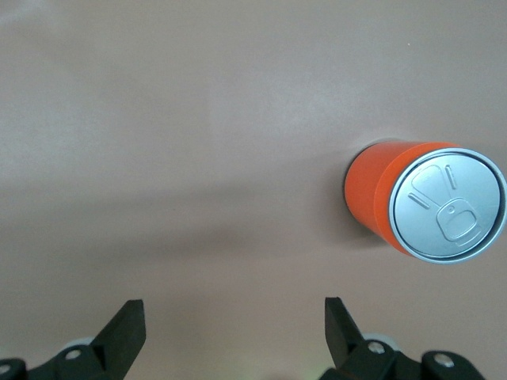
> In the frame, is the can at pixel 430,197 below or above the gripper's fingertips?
Above.
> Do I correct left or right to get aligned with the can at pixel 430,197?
Right.
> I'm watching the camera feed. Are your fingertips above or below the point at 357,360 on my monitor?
Above.
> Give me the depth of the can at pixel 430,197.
0.424 metres.
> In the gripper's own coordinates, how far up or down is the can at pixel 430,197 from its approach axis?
Up 0.021 metres.
